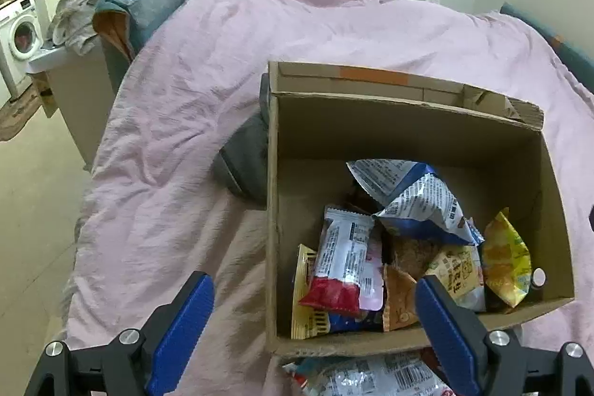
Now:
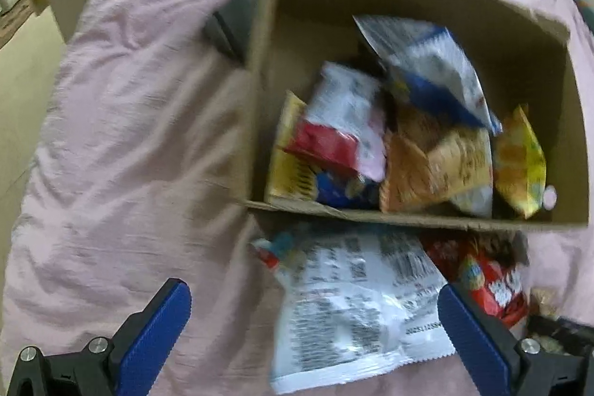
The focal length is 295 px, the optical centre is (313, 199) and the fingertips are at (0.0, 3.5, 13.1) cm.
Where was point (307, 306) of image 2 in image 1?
out of view
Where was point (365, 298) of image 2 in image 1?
out of view
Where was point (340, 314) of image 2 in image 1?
out of view
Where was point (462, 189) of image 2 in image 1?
[454, 297]
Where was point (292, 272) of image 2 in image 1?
[317, 391]
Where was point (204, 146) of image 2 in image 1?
[231, 286]
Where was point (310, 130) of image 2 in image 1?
[319, 285]
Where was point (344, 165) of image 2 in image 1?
[348, 310]
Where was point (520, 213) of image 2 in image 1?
[508, 304]
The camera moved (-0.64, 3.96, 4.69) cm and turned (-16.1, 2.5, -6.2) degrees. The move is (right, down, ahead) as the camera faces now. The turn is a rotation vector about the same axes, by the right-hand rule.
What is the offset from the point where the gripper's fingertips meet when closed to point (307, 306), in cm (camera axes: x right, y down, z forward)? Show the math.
Match in image 1: out of view, so can't triangulate
Depth ≈ 13.9 cm
Right of the camera ≈ -0.3 cm
Down from the camera ≈ 5.3 cm
Offset = (right, down, depth) - fingertips = (-0.3, 5.3, 13.9) - (0.0, 3.5, 13.1) = (-0.3, 1.8, 0.8) cm
Between the fingers? no
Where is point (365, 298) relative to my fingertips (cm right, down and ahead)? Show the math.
Match in image 1: out of view, so can't triangulate
Depth ≈ 14.7 cm
Right of the camera ≈ 2.8 cm
Down from the camera ≈ 5.2 cm
Offset = (right, down, depth) - fingertips = (2.8, 5.2, 14.7) - (0.0, 3.5, 13.1) = (2.8, 1.7, 1.6) cm
Between the fingers? no
